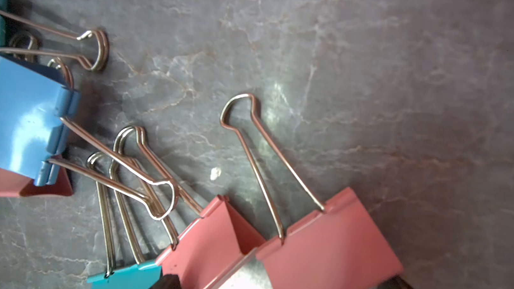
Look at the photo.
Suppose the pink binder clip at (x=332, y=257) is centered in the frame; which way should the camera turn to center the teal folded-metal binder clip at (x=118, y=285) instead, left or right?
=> Left.
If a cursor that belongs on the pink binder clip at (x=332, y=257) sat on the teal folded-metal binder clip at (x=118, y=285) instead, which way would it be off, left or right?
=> Left.
